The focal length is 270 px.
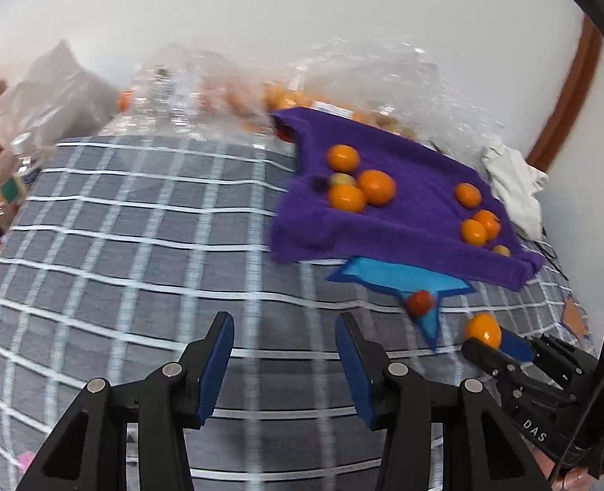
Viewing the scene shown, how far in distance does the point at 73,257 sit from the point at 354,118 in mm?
398

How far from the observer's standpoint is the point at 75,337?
0.11 metres

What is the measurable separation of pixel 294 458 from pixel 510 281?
1.034 ft

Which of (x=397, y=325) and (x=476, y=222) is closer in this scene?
(x=397, y=325)

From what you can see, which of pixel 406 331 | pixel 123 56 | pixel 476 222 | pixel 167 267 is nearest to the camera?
pixel 167 267

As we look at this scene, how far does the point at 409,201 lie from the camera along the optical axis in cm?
30.3

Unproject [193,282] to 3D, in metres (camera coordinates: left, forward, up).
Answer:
(0.074, 0.170, -0.025)

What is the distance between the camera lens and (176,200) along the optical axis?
21.3 centimetres

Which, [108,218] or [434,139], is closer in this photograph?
[108,218]

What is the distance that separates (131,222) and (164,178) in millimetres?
61

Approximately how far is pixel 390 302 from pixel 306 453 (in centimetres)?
13.3

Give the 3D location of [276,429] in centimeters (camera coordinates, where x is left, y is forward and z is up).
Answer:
(1.3, 12.4, -10.4)

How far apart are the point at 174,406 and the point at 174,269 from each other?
129 millimetres

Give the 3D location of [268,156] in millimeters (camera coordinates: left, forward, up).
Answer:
(36, 279, 98)

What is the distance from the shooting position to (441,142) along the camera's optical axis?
39.3 cm

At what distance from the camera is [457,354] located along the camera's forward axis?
7.41 inches

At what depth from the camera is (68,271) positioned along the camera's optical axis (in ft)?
0.46

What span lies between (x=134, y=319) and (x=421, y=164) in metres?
0.41

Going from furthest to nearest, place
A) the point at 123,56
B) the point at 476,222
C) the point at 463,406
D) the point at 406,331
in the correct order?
the point at 123,56 → the point at 476,222 → the point at 406,331 → the point at 463,406

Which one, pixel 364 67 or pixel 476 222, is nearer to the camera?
pixel 476 222

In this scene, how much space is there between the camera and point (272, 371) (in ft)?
0.48

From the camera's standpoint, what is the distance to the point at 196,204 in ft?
0.71

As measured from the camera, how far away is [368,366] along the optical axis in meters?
0.08
